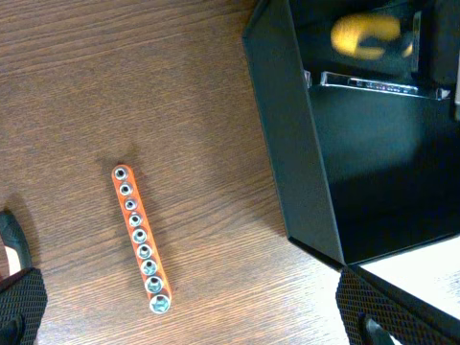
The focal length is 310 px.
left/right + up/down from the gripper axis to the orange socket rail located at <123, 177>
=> Left by 54mm, down by 37mm.
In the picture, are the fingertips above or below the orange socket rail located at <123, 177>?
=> Below.
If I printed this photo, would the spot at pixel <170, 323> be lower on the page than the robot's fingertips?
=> Yes.
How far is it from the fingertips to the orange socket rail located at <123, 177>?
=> 158mm.
